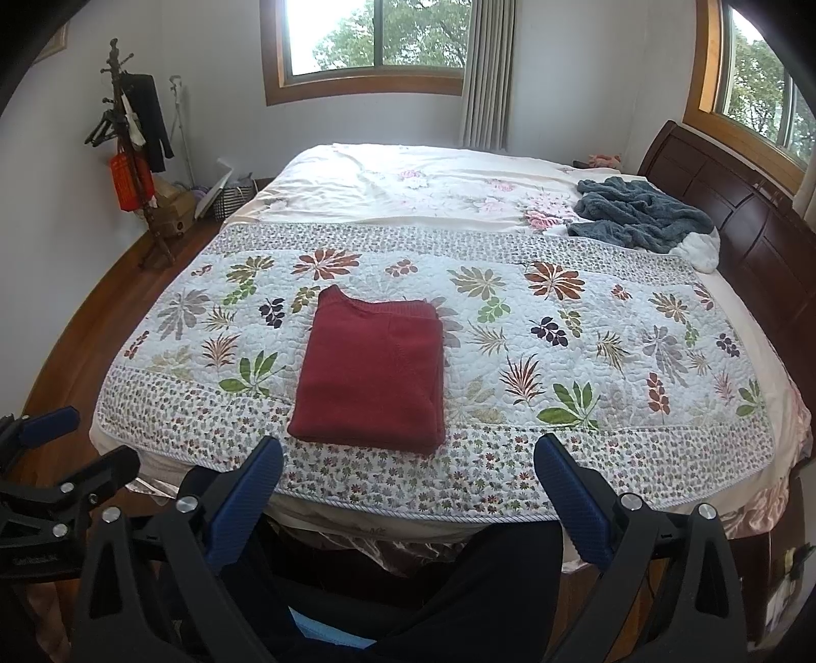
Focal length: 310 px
> Determine the physical width of the dark red garment at x=373, y=373.
[A] 14.7 centimetres [B] 23.7 centimetres
B
> Which is the closer of the two, the crumpled grey-blue blanket at x=643, y=214 or the floral quilt at x=587, y=357?
[A] the floral quilt [B] the crumpled grey-blue blanket
A
> Distance of the dark red garment at x=373, y=373 from the lens?
[A] 49.4 centimetres [B] 33.6 centimetres [C] 72.8 centimetres [D] 22.8 centimetres
A
